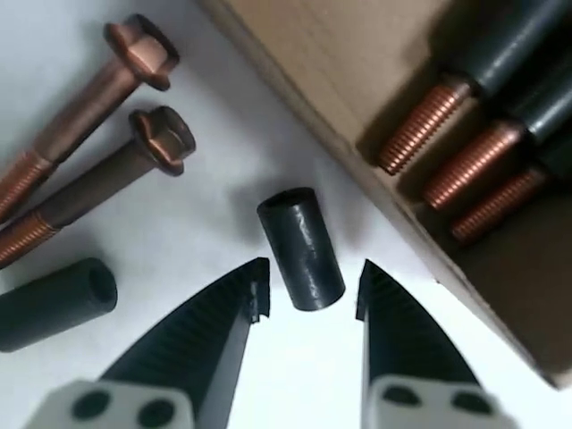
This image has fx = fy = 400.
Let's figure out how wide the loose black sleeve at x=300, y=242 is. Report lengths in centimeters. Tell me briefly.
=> The real width of the loose black sleeve at x=300, y=242 is roughly 1.8 cm.
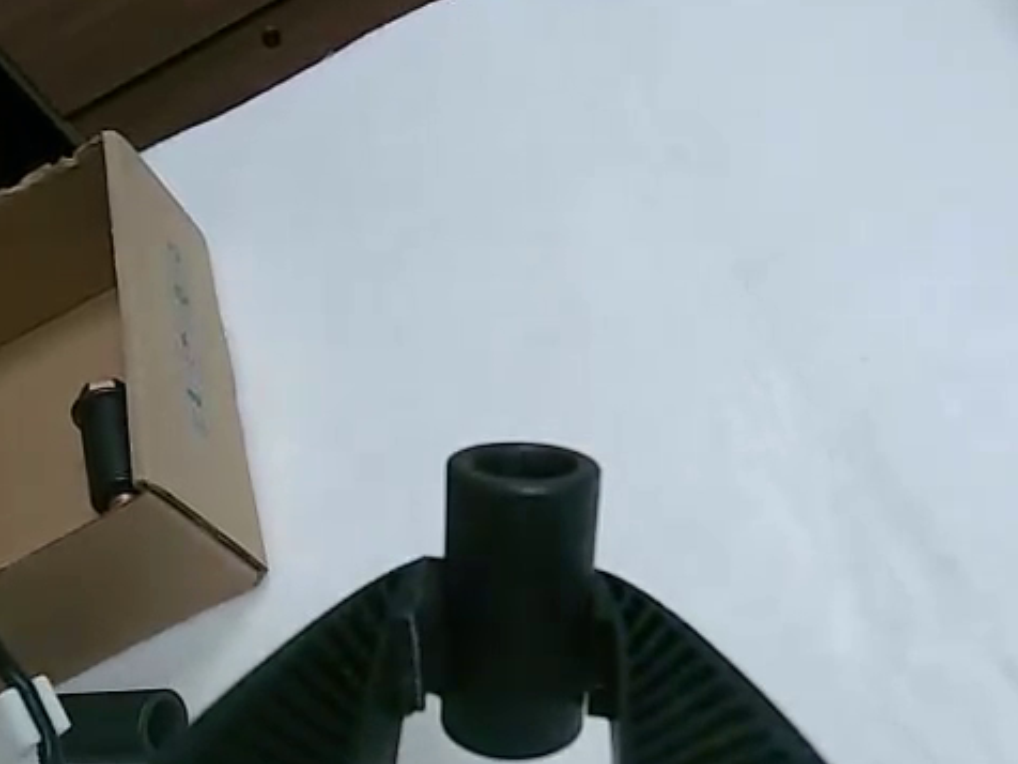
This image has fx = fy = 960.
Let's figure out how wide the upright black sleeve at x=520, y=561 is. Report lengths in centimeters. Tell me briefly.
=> The real width of the upright black sleeve at x=520, y=561 is roughly 2.1 cm.
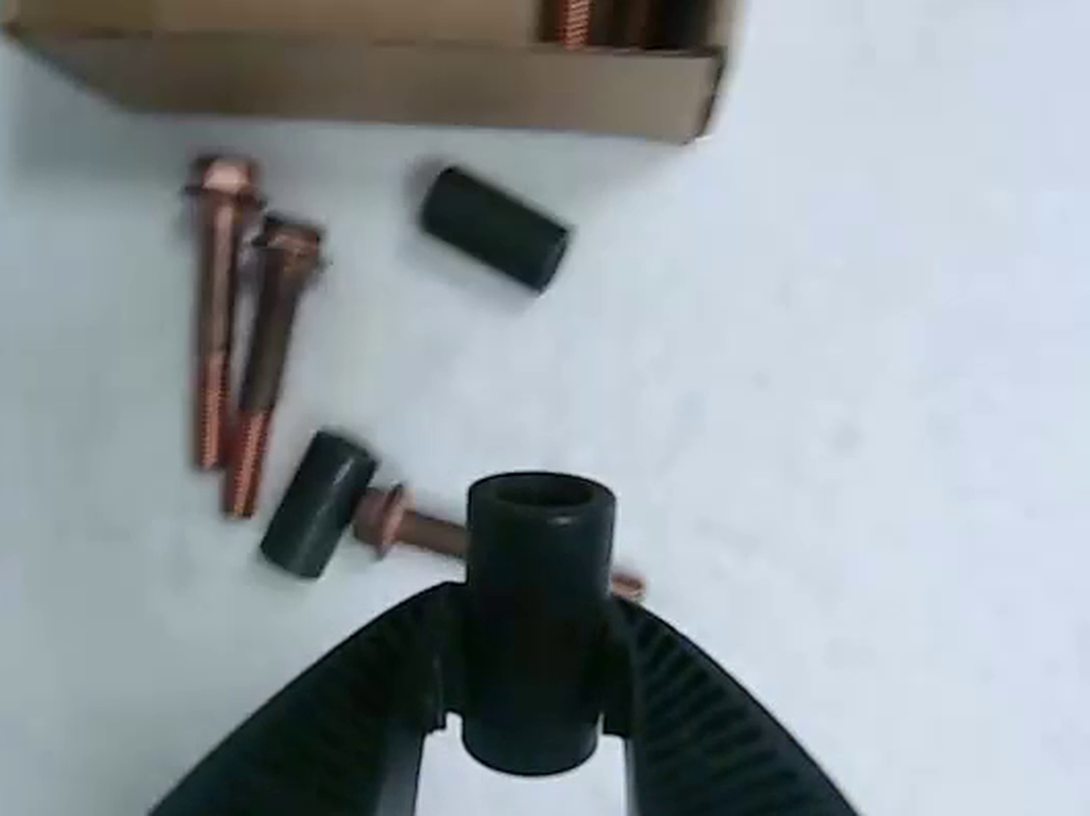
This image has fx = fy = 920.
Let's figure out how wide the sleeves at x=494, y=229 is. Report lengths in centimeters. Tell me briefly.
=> The real width of the sleeves at x=494, y=229 is roughly 1.8 cm.
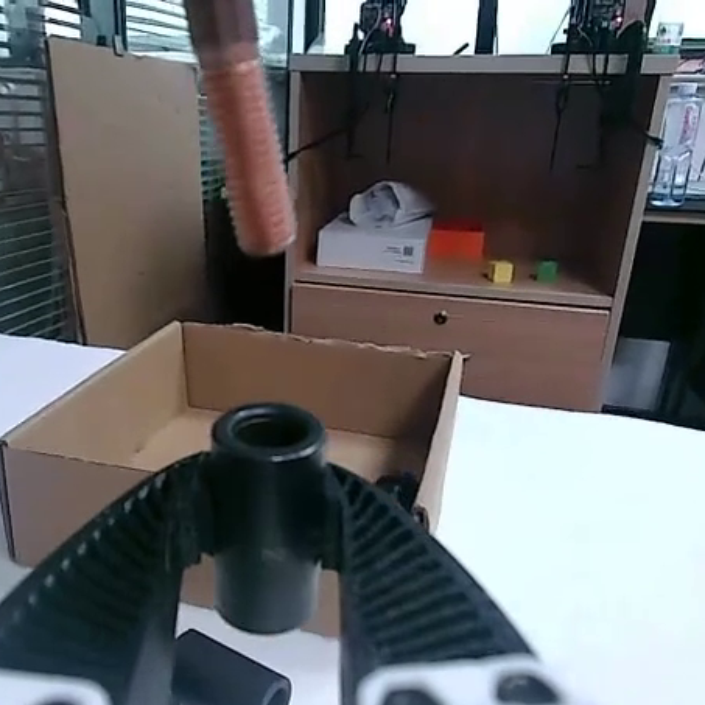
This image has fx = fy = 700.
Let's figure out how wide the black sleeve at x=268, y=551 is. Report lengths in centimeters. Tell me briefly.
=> The real width of the black sleeve at x=268, y=551 is roughly 1.8 cm.
